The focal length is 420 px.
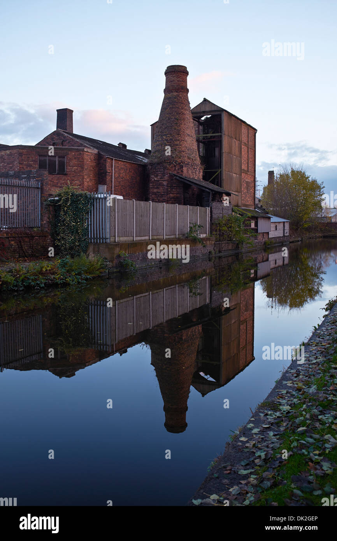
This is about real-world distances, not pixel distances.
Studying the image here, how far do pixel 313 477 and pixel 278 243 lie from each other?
44.4 meters

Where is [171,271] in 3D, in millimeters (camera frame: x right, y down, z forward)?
(128, 43, 18172)

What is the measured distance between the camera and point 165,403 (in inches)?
195

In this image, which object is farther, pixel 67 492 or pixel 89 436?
pixel 89 436

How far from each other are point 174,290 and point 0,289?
5.04 metres

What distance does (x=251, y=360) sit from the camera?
682cm

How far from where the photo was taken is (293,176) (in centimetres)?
5819

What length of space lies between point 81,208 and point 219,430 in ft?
44.6

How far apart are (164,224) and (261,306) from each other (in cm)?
1106

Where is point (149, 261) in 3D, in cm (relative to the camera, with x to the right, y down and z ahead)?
(-85, -39, 1869)

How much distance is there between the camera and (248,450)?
12.3 ft

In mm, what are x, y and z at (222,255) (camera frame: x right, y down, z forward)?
(3594, -1018, 27531)

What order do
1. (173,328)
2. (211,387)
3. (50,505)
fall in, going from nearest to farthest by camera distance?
(50,505) < (211,387) < (173,328)

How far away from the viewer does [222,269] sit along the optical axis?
1953 cm

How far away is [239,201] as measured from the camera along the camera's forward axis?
38188 millimetres

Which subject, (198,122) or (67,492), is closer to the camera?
(67,492)

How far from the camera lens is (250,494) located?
3.04m

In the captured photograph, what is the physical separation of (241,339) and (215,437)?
381cm

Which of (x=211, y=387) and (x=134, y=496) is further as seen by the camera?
(x=211, y=387)

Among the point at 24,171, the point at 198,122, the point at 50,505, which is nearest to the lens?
the point at 50,505

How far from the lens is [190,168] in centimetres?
2809

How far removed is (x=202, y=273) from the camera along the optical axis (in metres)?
17.8

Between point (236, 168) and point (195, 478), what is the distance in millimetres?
35694
